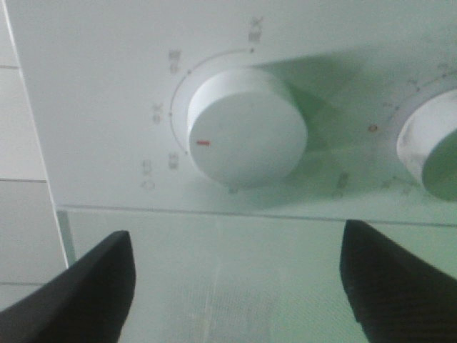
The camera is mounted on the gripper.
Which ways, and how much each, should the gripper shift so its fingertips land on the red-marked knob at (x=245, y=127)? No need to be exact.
0.00 m right, 0.04 m up and 0.00 m forward to get there.

